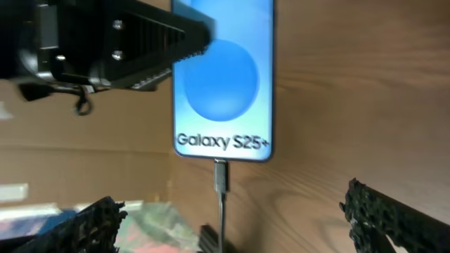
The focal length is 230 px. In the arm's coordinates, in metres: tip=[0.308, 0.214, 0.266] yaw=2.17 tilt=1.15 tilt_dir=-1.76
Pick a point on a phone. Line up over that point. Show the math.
Phone: at (222, 88)
Spot straight below the gripper: (447, 199)
Gap right in the picture ≈ -0.037 m
Gap up in the picture ≈ 0.075 m
Picture right, in the arm's axes = (cos(yaw), sin(yaw)) = (cos(2.17), sin(2.17)) = (-0.564, 0.826)
Picture up, in the arm's axes = (-sin(yaw), cos(yaw)) = (-0.826, -0.564)
Move = gap right × picture right + gap up × picture up = -0.037 × (-0.564, 0.826) + 0.075 × (-0.826, -0.564) = (-0.041, -0.073) m
Goal = tip + move = (0.308, 0.214) + (-0.041, -0.073) = (0.267, 0.141) m
Length of the move = √((-0.041)² + (-0.073)²) = 0.084 m
Lined up to begin with (within 0.02 m)? 0.084 ≥ 0.02, so no
